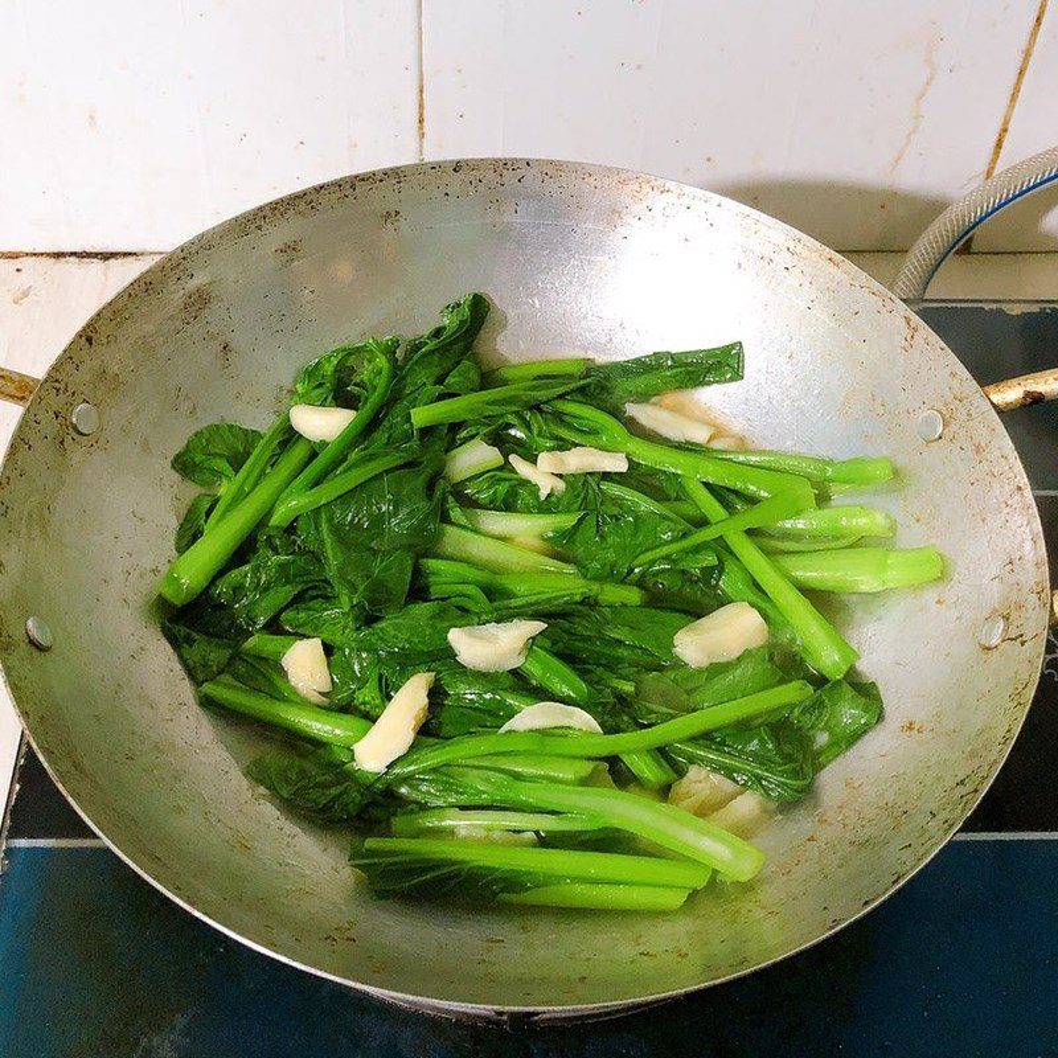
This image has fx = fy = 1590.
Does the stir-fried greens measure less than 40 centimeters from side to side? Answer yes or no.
yes
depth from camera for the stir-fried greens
56.6 centimeters
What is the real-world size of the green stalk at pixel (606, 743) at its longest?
14.0 centimeters
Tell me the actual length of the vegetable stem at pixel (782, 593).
8.8 centimeters
